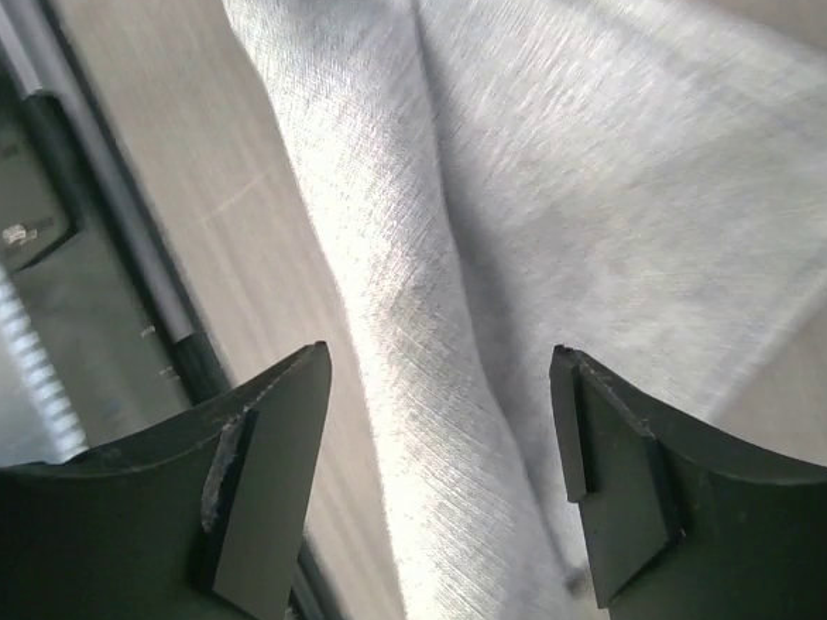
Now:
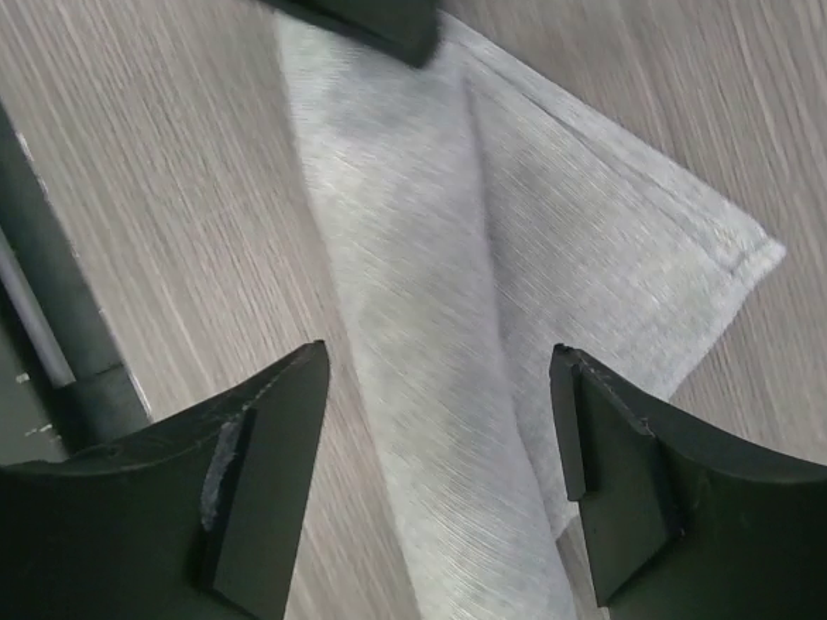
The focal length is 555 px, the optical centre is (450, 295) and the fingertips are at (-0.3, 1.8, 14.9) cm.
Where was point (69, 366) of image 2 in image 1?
[189, 319]
